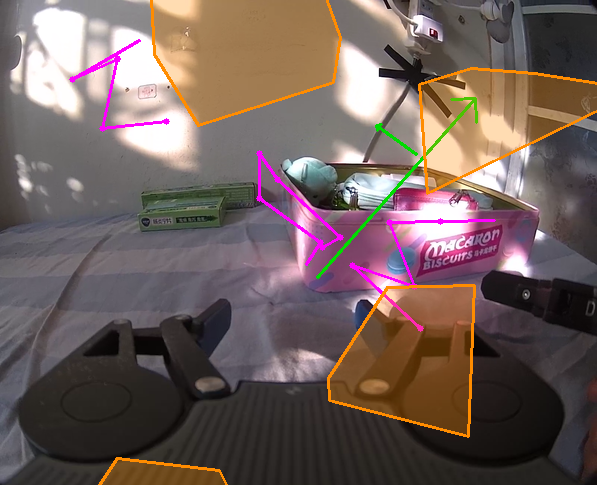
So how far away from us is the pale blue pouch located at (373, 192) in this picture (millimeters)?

~329 mm.

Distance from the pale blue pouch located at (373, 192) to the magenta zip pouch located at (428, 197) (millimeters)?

~73 mm.

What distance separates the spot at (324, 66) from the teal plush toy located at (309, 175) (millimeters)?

~221 mm.

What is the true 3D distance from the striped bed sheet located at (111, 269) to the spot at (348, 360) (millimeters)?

~255 mm.

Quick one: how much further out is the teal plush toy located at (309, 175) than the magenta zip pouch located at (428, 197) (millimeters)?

~98 mm.

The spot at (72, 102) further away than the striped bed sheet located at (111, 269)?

Yes.

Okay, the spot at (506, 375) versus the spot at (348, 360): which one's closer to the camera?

The spot at (506, 375).

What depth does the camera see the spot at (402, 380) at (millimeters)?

~63 mm.

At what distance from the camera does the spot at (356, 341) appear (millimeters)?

~177 mm.

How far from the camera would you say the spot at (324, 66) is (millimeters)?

~418 mm.

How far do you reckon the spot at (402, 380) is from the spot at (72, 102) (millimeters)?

~588 mm.

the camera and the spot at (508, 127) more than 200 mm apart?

Yes.

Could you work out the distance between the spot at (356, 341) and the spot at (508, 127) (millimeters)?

~665 mm.

